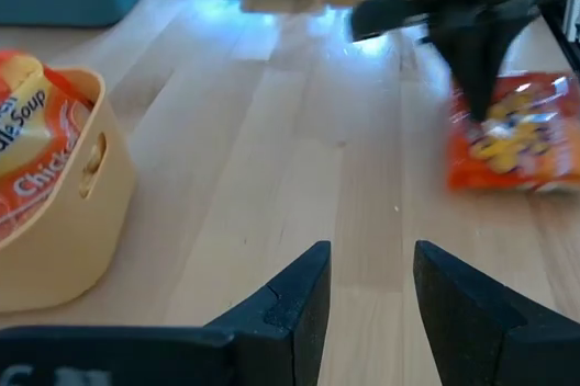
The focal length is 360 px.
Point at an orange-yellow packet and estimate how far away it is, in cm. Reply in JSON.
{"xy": [534, 149], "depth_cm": 25.6}
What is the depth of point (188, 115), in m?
0.322
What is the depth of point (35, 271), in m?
0.178
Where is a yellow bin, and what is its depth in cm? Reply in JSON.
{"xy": [45, 264], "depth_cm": 18.0}
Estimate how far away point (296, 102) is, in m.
0.337
